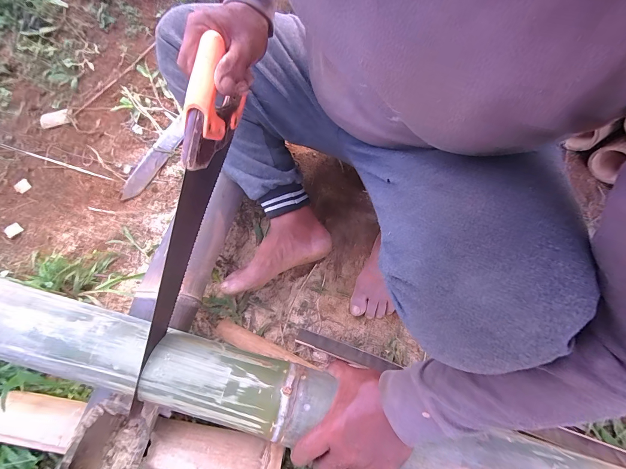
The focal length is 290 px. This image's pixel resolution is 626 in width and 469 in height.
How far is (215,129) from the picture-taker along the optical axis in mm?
330

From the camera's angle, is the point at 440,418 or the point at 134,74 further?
the point at 134,74

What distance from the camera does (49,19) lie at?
0.769 meters

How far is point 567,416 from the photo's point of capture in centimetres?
21.5

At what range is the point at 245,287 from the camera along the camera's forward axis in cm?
51.8

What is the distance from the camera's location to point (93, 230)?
2.051ft

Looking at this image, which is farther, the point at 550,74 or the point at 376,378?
the point at 376,378

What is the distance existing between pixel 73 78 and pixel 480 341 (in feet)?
3.274

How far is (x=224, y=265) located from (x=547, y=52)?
0.573 m

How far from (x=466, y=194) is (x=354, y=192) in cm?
43.1

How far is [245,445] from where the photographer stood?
464mm

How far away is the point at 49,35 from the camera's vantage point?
76.0cm

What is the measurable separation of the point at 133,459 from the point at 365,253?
0.508 metres

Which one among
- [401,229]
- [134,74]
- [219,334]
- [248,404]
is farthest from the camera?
[134,74]

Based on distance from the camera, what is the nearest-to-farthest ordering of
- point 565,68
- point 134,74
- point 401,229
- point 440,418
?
point 565,68
point 401,229
point 440,418
point 134,74

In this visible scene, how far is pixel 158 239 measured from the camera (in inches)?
24.45

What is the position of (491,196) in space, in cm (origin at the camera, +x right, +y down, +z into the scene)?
(12.5, -2.7, 20.6)

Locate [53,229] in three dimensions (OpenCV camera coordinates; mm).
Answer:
(-552, -11, 623)

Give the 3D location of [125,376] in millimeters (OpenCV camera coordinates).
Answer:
(-217, 164, 338)

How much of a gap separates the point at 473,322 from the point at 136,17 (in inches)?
41.03

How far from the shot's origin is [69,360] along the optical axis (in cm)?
34.2

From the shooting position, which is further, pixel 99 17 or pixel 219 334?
pixel 99 17

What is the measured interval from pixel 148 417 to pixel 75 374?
0.136 meters
